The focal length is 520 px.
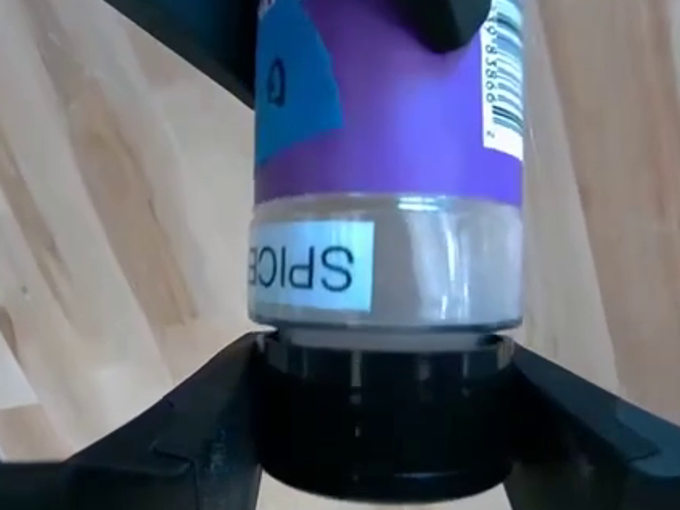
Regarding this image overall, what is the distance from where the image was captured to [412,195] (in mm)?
70

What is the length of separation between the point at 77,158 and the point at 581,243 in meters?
0.20

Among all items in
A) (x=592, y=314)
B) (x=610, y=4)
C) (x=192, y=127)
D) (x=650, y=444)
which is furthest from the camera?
(x=192, y=127)

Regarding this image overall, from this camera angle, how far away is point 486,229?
74mm

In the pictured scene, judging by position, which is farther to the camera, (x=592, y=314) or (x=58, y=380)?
(x=58, y=380)

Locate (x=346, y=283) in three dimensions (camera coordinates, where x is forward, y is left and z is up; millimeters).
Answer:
(71, -1, -4)

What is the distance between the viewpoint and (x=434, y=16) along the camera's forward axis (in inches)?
2.62

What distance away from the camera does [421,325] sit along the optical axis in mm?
71

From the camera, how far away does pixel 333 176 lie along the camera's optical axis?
0.235ft

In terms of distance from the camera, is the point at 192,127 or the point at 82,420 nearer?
the point at 192,127

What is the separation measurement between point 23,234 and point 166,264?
7.9cm

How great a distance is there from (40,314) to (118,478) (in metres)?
0.25

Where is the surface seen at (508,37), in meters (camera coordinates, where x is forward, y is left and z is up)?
(0.077, -0.024, 0.032)

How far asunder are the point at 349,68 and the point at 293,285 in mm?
31

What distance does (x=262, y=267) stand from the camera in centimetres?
7.9

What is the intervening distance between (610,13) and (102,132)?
0.603 feet

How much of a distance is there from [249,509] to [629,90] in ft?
0.49

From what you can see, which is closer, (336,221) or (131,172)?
(336,221)

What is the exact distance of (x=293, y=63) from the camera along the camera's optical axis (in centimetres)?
7.3

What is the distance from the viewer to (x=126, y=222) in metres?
0.22

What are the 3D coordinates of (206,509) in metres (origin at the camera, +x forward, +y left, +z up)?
(0.063, 0.017, -0.031)

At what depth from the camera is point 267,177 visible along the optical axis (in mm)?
80

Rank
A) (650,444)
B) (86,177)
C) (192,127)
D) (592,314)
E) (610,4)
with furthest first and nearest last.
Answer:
(86,177), (192,127), (592,314), (610,4), (650,444)
